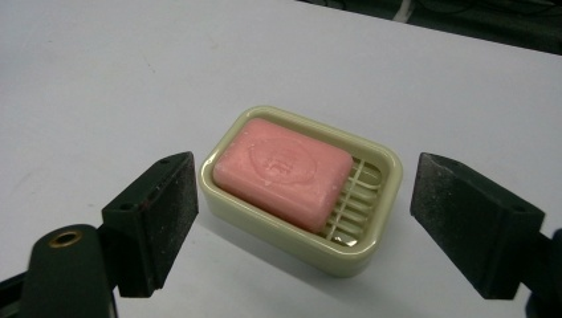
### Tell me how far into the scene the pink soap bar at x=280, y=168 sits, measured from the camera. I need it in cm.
17.5 centimeters

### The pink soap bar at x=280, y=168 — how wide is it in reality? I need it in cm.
5.3 centimeters

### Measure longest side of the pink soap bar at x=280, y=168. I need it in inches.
2.9 inches

